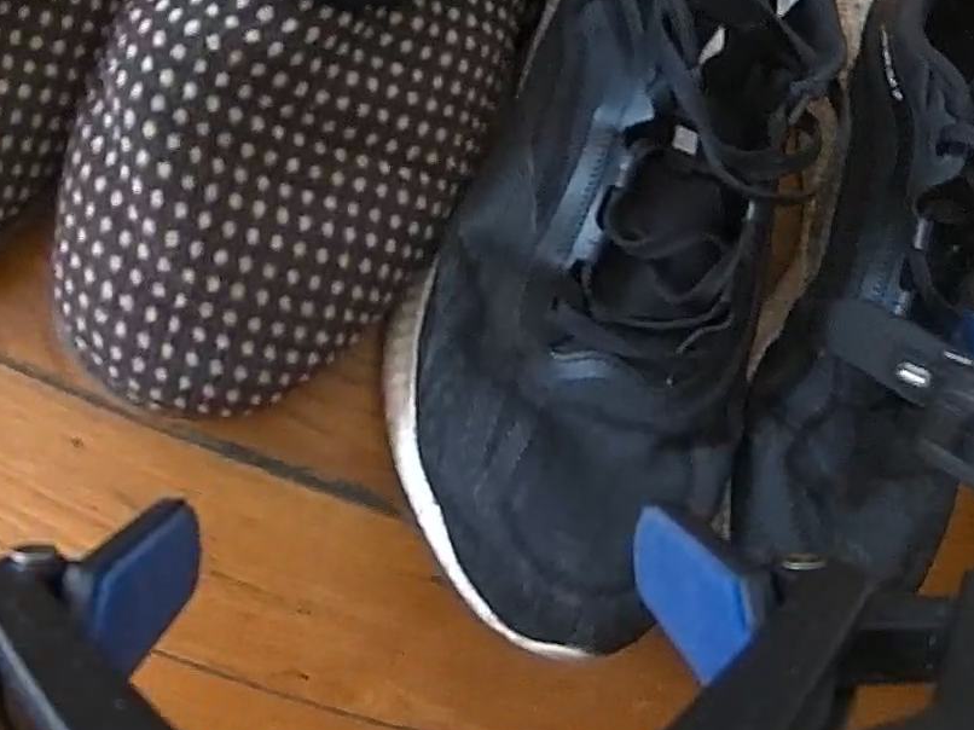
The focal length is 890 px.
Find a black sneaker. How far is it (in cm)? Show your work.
Pixel: (573, 345)
Opposite edges: (479, 174), (766, 255)
Apparent size = √((766 − 479)² + (255 − 174)²) = 298 px
Actual size ≈ 7.5 cm
Depth = focal length × actual size / apparent size = 890 × 7.5 / 298 = 22.4 cm
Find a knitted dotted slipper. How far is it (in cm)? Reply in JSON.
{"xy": [297, 94], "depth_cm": 20.1}
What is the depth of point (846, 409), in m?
0.216
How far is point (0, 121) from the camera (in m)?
0.204
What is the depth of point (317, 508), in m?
0.249
